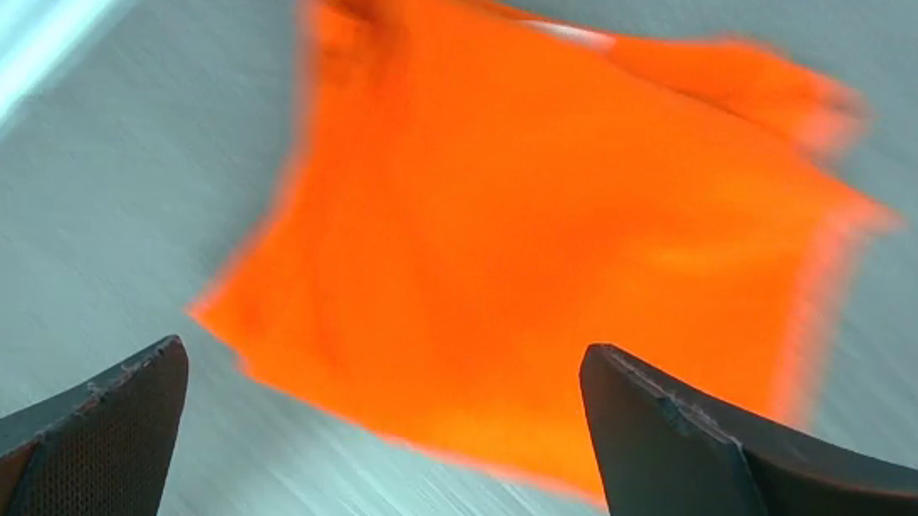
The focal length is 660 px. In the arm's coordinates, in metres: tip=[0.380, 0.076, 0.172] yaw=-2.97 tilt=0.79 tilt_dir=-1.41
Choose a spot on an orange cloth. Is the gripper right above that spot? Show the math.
Orange cloth: pixel (513, 192)
Spot straight below the gripper: (389, 291)
Error right in the picture ≈ 0.055 m
Error up in the picture ≈ 0.044 m
Picture right, in the arm's axes = (cos(yaw), sin(yaw)) = (cos(-2.97), sin(-2.97)) = (-0.985, -0.171)
Picture up, in the arm's axes = (-sin(yaw), cos(yaw)) = (0.171, -0.985)
Move = error right × picture right + error up × picture up = 0.055 × (-0.985, -0.171) + 0.044 × (0.171, -0.985) = (-0.047, -0.053) m
New position = tip + move = (0.380, 0.076) + (-0.047, -0.053) = (0.333, 0.023) m
Length of the move = √((-0.047)² + (-0.053)²) = 0.071 m
Lined up (within 0.02 m)? 0.071 ≥ 0.02, so no
